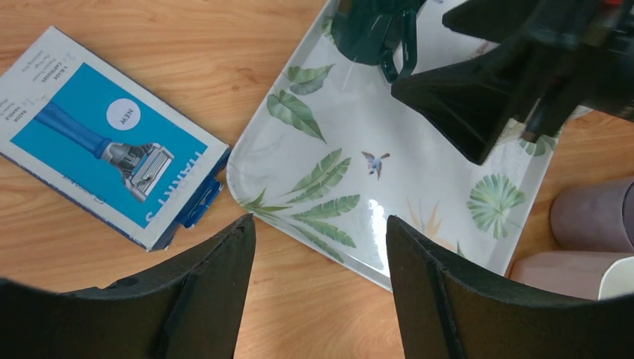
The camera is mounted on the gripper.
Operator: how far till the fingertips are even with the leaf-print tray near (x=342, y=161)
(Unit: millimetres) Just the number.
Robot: 150
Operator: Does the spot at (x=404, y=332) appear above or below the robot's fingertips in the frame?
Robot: below
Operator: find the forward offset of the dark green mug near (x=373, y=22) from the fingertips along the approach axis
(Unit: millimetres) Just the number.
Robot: 219
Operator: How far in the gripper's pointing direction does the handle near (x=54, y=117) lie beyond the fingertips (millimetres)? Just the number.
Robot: 135
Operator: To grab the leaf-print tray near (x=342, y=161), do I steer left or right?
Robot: right
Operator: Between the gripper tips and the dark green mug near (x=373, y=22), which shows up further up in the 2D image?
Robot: the dark green mug near (x=373, y=22)
